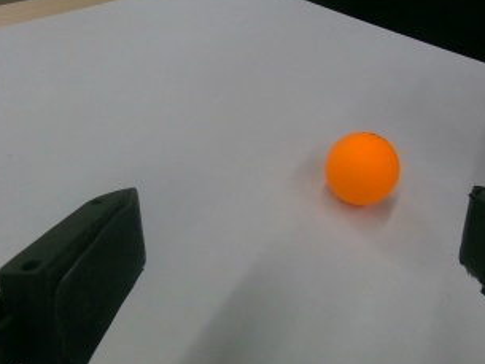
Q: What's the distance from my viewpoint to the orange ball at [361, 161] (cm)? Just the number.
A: 17.6
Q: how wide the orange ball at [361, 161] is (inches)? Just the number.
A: 1.5
